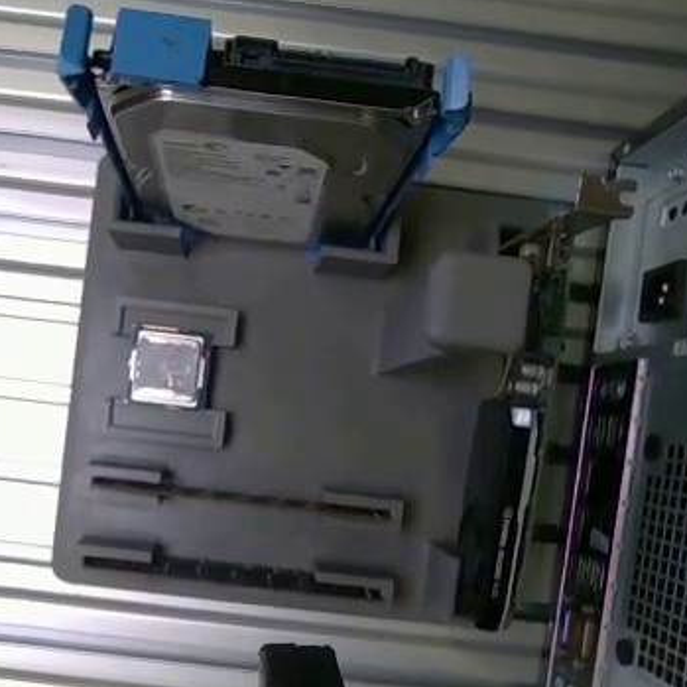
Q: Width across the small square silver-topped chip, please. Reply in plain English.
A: 1.4 in wide.
